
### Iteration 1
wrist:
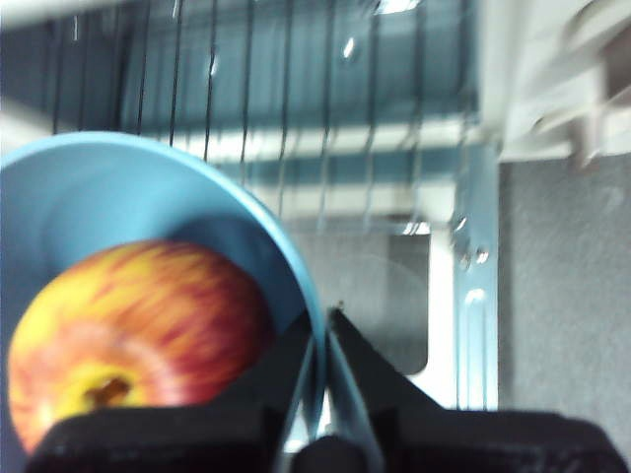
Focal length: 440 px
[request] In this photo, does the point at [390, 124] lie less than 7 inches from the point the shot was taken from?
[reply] no

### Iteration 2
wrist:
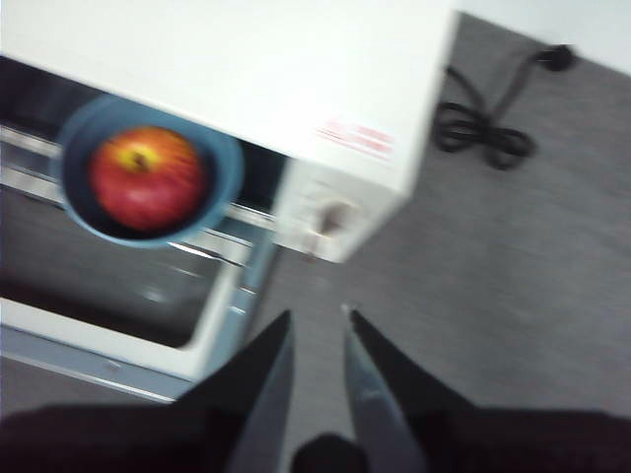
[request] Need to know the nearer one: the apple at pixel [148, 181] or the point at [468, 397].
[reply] apple at pixel [148, 181]
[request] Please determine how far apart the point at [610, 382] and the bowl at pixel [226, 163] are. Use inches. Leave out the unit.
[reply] 18.4
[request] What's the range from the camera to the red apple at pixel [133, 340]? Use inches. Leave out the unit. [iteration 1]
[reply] 4.4

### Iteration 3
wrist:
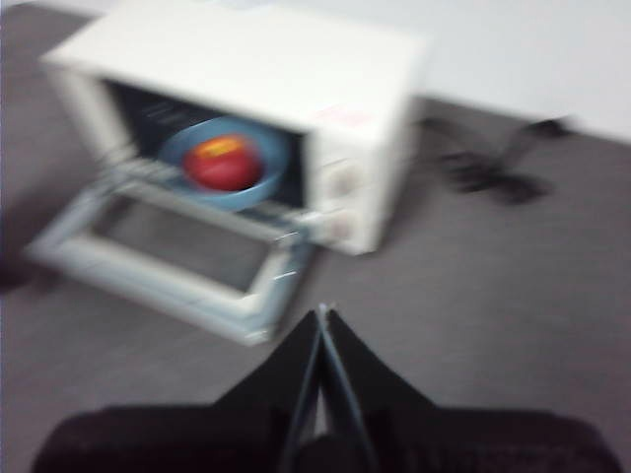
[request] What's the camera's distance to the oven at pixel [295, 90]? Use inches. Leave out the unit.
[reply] 17.3
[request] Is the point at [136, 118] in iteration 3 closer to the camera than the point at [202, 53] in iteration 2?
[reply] no

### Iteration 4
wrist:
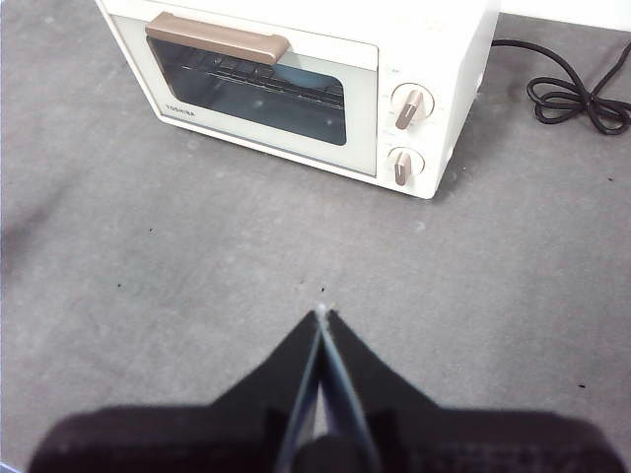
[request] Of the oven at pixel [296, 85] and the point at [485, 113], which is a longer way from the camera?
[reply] point at [485, 113]
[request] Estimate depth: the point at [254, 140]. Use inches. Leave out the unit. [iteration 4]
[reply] 21.0
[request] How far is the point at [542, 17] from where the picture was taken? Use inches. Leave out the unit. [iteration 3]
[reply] 24.9
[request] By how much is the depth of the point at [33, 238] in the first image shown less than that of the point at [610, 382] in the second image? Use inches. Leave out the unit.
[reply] 13.4
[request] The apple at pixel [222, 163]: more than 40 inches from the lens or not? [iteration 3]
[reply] no
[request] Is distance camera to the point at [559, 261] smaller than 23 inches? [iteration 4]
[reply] yes
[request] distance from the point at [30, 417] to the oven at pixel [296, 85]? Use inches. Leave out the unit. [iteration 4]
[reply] 15.8
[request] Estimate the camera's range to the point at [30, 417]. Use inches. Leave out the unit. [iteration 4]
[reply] 16.3
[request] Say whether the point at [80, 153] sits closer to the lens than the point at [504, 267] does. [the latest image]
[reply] no
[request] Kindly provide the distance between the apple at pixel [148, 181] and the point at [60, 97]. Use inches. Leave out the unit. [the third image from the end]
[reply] 7.0
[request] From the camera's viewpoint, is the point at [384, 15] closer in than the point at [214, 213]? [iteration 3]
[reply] no
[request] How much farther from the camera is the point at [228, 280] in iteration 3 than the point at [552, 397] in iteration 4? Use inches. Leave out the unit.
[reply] 6.3
